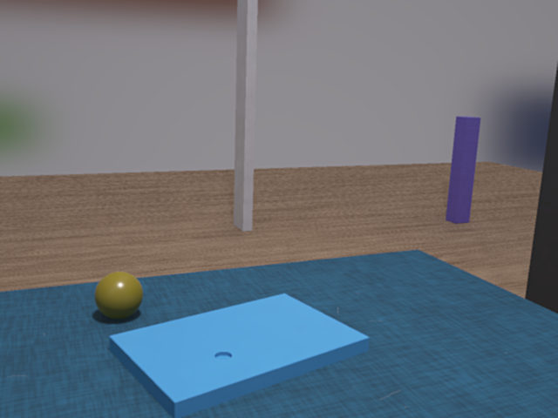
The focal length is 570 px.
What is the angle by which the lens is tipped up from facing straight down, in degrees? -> 77°
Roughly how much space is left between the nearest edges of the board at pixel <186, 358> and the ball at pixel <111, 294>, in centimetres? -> 3cm
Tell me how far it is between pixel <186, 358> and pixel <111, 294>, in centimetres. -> 10cm
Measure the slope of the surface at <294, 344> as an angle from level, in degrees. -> 0°
